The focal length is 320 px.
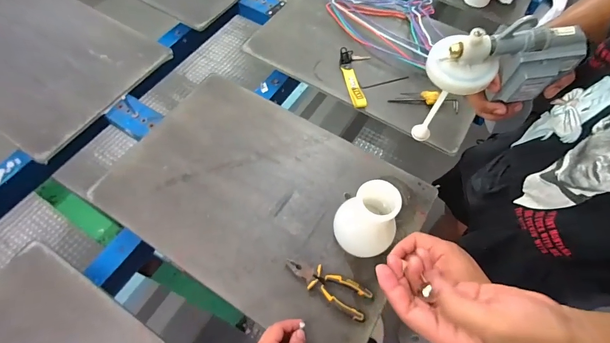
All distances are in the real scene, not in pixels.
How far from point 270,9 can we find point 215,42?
49.54 inches

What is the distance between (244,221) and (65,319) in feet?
1.098

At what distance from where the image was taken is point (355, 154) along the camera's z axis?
27.63 inches

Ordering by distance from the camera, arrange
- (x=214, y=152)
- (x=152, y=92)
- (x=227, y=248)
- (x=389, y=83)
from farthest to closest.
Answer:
(x=152, y=92)
(x=389, y=83)
(x=214, y=152)
(x=227, y=248)

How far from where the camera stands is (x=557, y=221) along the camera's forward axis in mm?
450

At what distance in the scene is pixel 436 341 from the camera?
264 mm

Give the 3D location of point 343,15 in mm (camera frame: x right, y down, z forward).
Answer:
(106, -425, 873)

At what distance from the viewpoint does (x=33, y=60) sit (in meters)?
0.764

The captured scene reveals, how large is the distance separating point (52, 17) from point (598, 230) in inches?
50.67

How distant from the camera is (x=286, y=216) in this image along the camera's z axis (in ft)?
2.056

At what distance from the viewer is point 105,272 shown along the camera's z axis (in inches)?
24.59

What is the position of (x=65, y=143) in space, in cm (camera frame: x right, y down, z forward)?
(-52.9, -6.1, 70.8)

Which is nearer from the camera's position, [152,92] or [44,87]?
[44,87]

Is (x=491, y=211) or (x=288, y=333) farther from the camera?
(x=491, y=211)

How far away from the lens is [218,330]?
46.99 inches

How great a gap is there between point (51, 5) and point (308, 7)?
2.428 ft

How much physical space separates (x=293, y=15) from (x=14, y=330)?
0.919 metres

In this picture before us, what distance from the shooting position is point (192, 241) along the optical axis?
0.592 meters

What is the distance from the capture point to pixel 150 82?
0.866m

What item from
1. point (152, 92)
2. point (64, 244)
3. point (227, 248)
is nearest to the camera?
point (227, 248)

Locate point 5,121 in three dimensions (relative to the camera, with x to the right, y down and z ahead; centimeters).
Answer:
(-63.5, -10.7, 68.2)

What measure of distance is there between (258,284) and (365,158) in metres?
0.336

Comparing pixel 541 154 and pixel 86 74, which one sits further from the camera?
pixel 86 74
